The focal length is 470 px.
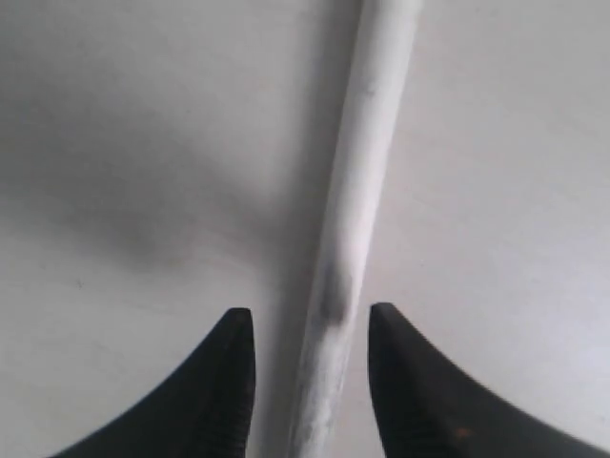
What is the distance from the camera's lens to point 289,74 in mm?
126

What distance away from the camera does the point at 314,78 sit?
0.126m

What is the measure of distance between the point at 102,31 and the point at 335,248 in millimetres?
85

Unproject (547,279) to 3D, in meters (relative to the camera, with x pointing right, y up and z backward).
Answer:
(0.072, -0.020, -0.140)

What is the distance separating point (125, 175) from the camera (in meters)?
0.133

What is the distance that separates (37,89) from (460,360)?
5.72 inches

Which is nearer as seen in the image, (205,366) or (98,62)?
(205,366)

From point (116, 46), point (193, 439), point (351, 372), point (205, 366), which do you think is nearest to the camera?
point (193, 439)

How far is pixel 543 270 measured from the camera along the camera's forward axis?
0.458ft

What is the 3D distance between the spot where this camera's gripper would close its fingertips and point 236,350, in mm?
29

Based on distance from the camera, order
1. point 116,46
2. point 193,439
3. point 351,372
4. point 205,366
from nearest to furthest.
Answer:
point 193,439 → point 205,366 → point 116,46 → point 351,372

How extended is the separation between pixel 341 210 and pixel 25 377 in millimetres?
112

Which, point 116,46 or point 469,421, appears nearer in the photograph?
point 469,421

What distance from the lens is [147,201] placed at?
13.5 cm

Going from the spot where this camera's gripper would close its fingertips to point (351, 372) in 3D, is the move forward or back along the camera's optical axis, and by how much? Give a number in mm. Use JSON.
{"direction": "forward", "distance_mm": 27}

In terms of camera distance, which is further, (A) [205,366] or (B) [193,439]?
(A) [205,366]

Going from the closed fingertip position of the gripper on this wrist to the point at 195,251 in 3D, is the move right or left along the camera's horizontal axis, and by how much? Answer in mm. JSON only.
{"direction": "left", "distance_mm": 33}

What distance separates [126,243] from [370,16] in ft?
0.304

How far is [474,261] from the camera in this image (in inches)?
5.46

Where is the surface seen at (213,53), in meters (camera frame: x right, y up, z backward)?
(-0.024, 0.041, -0.125)

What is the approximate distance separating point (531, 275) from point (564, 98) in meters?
0.051

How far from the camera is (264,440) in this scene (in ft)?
0.506

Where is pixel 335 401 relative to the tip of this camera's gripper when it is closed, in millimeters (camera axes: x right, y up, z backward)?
(8, -23, -21)

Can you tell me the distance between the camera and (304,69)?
12.6 centimetres

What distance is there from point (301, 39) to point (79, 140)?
6.7 centimetres

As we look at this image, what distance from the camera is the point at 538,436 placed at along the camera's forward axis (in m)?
0.064

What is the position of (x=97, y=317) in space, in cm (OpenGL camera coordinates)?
(-6.2, -3.2, -14.4)
